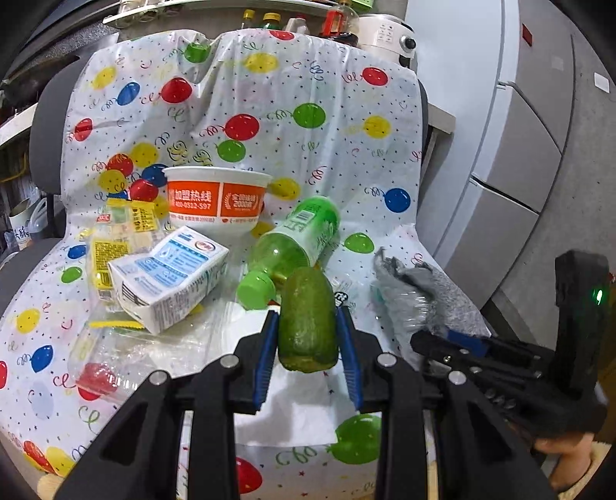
the balloon-print chair cover located at (338, 127) or pixel (168, 153) nearer to camera
pixel (168, 153)
If you measured from the camera, how much farther would pixel (370, 173) be than pixel (223, 189)?
152 millimeters
Measure how far pixel (223, 189) and the balloon-print chair cover located at (338, 127) are from each other.
221 millimeters
Camera-to-pixel (483, 300) range?
805 millimeters
Looking at this photo, what's the depth of pixel (351, 171)?
367 millimeters
